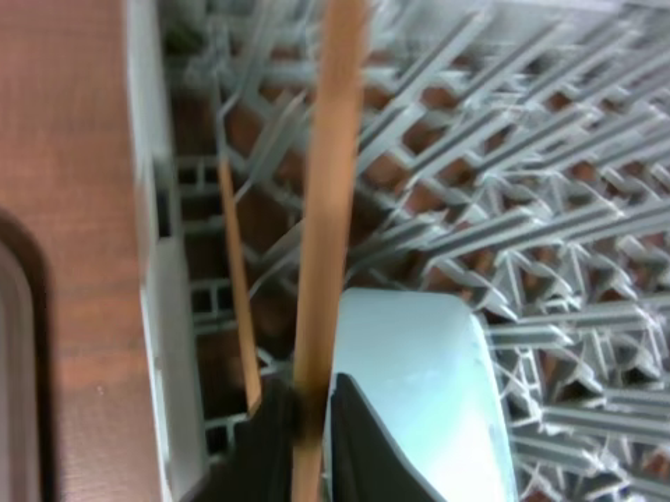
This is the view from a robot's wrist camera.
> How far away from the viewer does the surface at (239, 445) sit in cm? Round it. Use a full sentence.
The depth of the surface at (239, 445) is 7 centimeters.
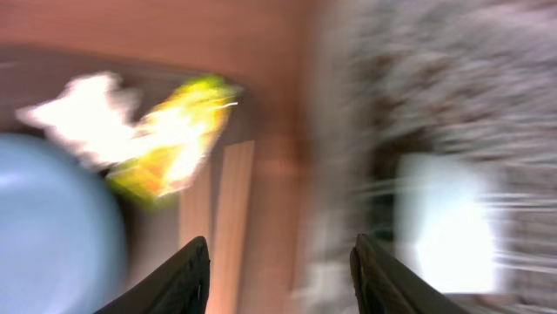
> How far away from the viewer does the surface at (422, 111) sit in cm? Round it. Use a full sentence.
The depth of the surface at (422, 111) is 32 centimeters.
